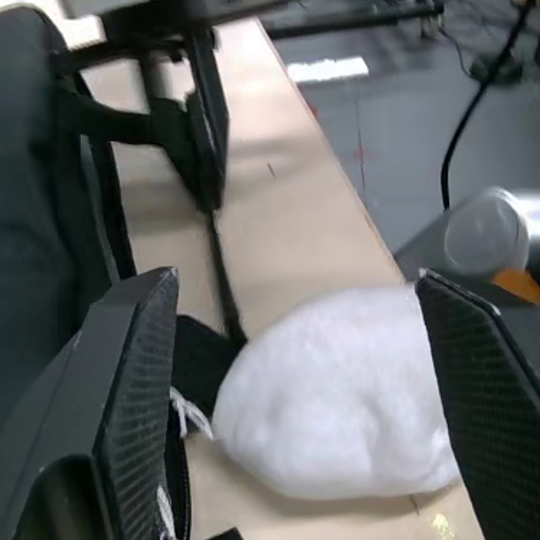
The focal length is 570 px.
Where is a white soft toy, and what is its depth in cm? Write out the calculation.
Location: (330, 409)
Opposite edges: (303, 306), (346, 497)
Size in pixels = sqrt((346 - 303)^2 + (497 - 306)^2) = 196 px
Actual size ≈ 5.5 cm
Distance from the camera = focal length * actual size / size in pixels = 570 * 5.5 / 196 = 16.0 cm
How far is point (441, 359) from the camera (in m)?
0.09
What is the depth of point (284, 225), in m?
0.23
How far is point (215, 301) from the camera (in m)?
0.21
